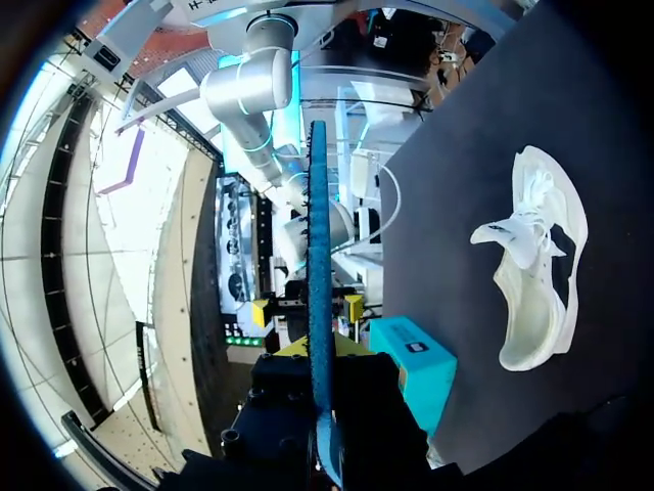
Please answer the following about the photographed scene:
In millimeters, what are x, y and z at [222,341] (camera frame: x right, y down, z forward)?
(-3387, 2985, 6119)

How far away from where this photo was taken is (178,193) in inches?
180.07

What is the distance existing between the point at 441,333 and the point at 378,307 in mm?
2141

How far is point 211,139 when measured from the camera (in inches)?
137.47

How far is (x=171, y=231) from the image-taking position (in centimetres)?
450.8

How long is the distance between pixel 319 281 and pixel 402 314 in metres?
0.819

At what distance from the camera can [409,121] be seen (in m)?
1.801

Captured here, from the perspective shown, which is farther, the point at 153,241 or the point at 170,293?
the point at 170,293

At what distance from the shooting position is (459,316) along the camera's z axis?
0.421m

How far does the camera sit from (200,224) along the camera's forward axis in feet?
18.031

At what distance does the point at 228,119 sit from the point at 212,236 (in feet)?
21.279

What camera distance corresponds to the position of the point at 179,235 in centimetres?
465.2

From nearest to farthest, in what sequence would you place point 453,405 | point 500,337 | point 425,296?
point 500,337 → point 453,405 → point 425,296

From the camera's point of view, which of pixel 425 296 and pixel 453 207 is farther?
pixel 425 296

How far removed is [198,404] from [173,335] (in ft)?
7.418

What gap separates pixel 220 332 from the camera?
239.76 inches

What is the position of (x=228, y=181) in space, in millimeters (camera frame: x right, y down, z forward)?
(-3119, -2226, 6251)

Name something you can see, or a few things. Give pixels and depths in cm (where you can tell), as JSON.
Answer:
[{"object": "shoe", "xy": [535, 267]}, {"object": "insole", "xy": [318, 246], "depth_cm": 7.6}]
